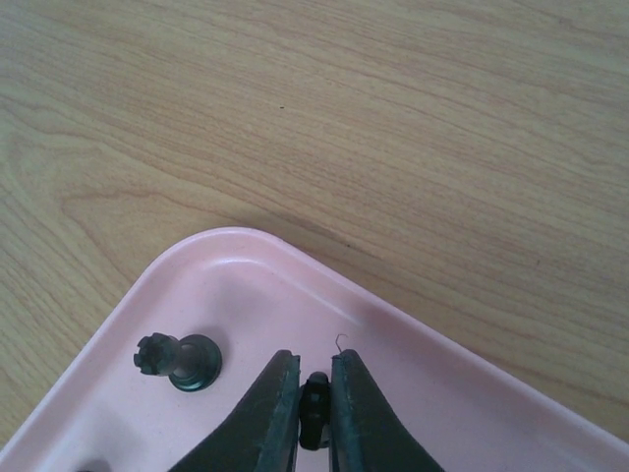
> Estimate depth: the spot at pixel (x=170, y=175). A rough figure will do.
6 inches
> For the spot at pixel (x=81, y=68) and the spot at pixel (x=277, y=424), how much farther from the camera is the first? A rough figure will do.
5 inches
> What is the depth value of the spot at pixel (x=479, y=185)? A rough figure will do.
5 inches
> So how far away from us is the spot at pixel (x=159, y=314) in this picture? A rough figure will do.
5 inches
